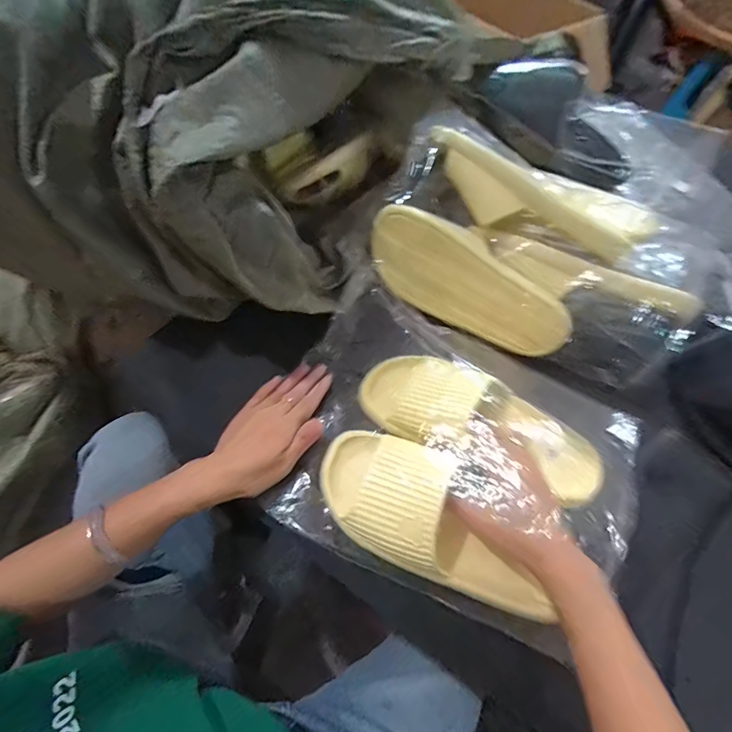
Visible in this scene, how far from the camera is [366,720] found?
1.508ft

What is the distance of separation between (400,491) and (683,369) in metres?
0.372

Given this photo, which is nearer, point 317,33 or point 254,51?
point 254,51

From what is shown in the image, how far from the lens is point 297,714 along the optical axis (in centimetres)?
43.9

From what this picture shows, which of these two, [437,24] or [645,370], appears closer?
[645,370]

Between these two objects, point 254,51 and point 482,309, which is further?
point 482,309

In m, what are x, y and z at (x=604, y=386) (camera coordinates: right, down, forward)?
(0.274, 0.024, 0.466)

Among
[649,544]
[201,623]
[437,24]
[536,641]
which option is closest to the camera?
[536,641]

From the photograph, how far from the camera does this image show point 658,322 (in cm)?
43.3

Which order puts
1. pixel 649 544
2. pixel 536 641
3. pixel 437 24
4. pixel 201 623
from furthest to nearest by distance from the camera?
pixel 437 24 → pixel 201 623 → pixel 649 544 → pixel 536 641

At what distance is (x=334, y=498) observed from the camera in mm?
381

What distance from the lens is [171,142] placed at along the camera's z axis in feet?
1.019

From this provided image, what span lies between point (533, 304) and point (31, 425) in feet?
1.920

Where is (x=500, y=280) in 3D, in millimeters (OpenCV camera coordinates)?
(144, -91, 434)

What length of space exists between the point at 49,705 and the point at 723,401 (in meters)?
0.689

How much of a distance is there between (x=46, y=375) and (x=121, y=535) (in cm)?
32.6

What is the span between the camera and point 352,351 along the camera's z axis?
19.19 inches

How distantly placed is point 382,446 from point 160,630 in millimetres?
291

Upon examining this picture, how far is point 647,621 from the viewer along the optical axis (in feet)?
1.202

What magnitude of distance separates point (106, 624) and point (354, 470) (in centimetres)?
26.7

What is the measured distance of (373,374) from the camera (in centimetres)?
45.1

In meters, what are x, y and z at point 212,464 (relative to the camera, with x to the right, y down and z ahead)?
(-0.141, 0.091, 0.373)

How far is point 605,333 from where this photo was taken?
45.7 centimetres
